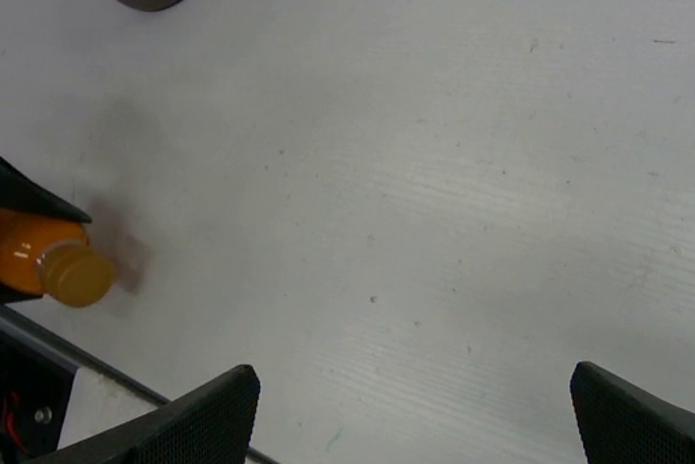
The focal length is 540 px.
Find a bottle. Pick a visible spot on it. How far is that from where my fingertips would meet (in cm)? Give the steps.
Where the fingertips would meet: at (414, 365), depth ≈ 14.9 cm
Bottle: at (37, 254), depth ≈ 34.0 cm
Ahead = object depth - fingertip depth = 34.0 - 14.9 = 19.1 cm
Right of the fingertips ≈ -24.4 cm
Down from the fingertips ≈ -4.7 cm
Distance = sqrt(ahead^2 + right^2 + down^2) = sqrt(19.1^2 + (-24.4)^2 + (-4.7)^2) = 31.3 cm
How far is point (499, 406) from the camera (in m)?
0.267
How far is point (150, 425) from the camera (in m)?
0.098
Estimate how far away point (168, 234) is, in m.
0.393
